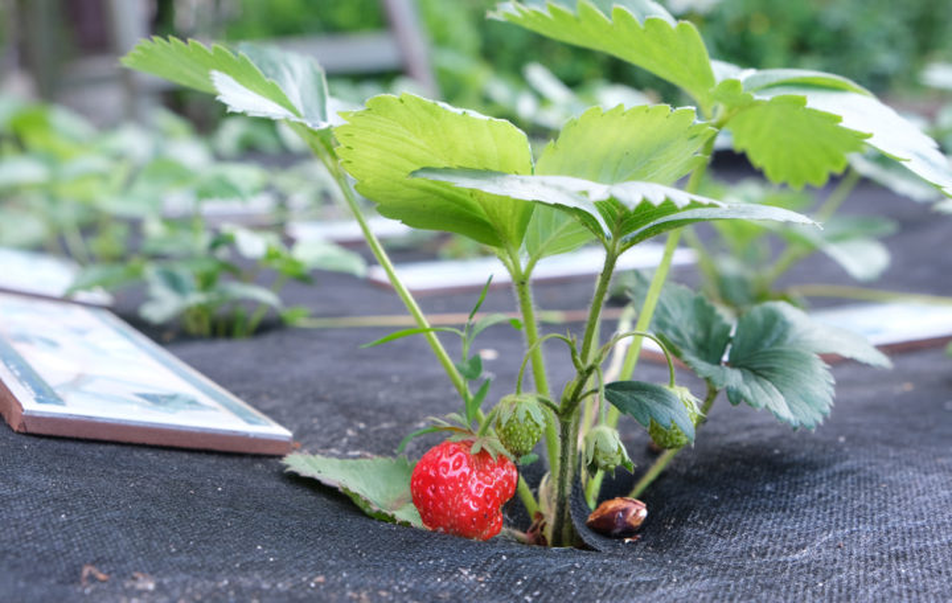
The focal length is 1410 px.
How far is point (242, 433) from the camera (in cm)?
48.8
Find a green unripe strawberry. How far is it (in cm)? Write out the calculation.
Pixel: (520, 423)
Opposite edges: (517, 458), (520, 394)
Apparent size = sqrt((520 - 517)^2 + (458 - 394)^2) = 64 px
True size ≈ 1.8 cm
Depth = focal length * true size / apparent size = 1410 * 1.8 / 64 = 39.7 cm
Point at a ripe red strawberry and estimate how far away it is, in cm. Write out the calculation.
Pixel: (463, 489)
Opposite edges: (411, 476), (507, 500)
Apparent size = sqrt((507 - 411)^2 + (500 - 476)^2) = 99 px
True size ≈ 2.9 cm
Depth = focal length * true size / apparent size = 1410 * 2.9 / 99 = 41.3 cm
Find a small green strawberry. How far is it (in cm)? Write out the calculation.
Pixel: (674, 430)
Opposite edges: (660, 447), (693, 396)
Apparent size = sqrt((693 - 660)^2 + (447 - 396)^2) = 61 px
True size ≈ 1.8 cm
Depth = focal length * true size / apparent size = 1410 * 1.8 / 61 = 41.6 cm
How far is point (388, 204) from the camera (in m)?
0.42
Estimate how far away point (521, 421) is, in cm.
40.3
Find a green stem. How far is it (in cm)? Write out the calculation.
Pixel: (649, 307)
Opposite edges: (586, 497), (723, 117)
Apparent size = sqrt((723 - 586)^2 + (497 - 117)^2) = 404 px
True size ≈ 13.5 cm
Depth = focal length * true size / apparent size = 1410 * 13.5 / 404 = 47.1 cm
